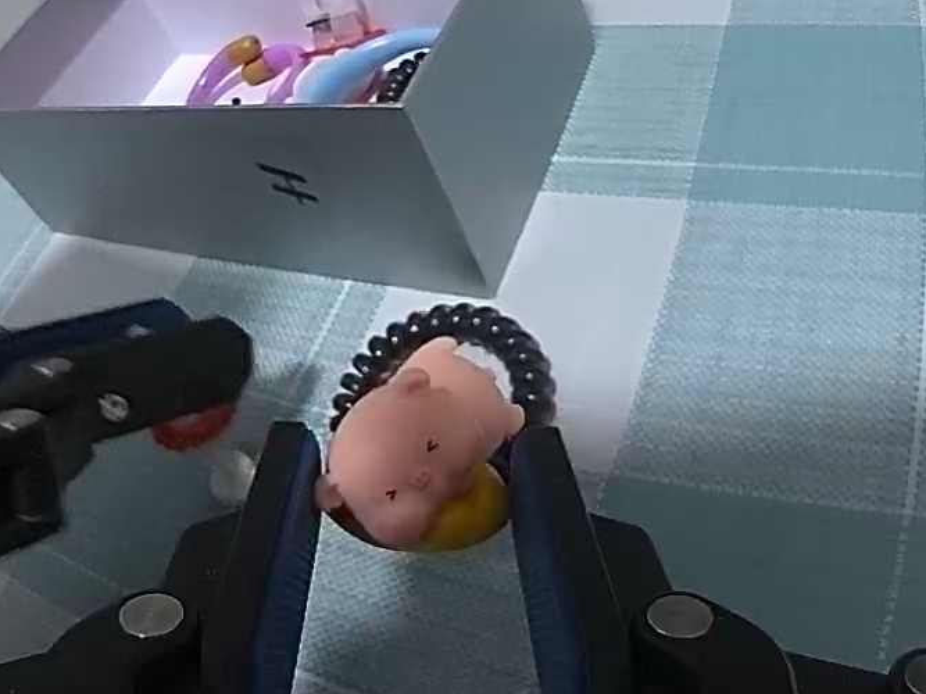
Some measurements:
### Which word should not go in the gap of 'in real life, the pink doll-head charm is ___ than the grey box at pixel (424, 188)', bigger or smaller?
Bigger

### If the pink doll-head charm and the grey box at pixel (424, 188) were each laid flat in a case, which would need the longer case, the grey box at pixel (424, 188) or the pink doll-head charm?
The grey box

